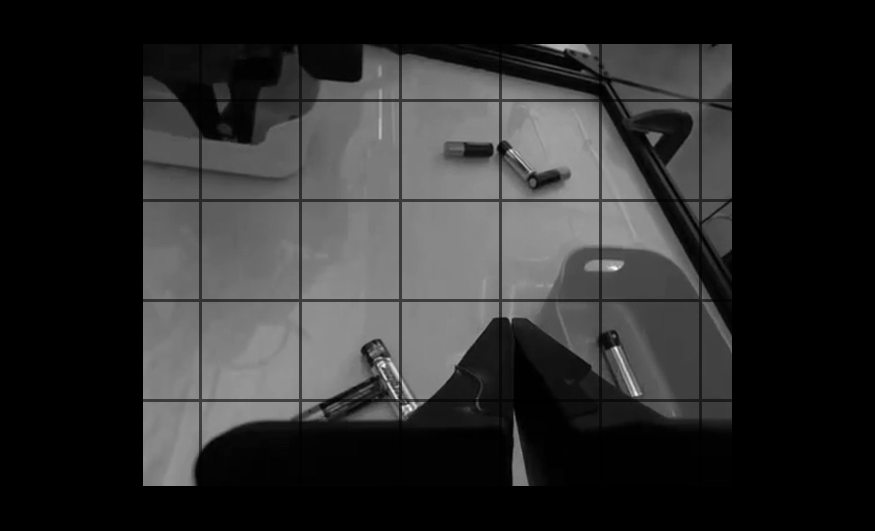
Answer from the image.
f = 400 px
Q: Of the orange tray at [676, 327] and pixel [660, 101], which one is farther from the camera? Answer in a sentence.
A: Pixel [660, 101] is deeper.
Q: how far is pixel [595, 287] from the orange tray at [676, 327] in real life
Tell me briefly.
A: About 2.4 inches, straight-line.
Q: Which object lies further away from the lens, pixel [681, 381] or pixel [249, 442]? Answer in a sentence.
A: Pixel [681, 381] is deeper.
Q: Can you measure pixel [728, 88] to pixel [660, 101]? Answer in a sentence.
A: I'd say 44.0 inches.
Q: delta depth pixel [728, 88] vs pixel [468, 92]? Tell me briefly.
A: 107.3 inches.
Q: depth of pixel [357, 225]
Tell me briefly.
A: Somewhere near 12.2 inches.
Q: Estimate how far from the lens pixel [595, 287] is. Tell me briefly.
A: About 11.6 inches from the camera.
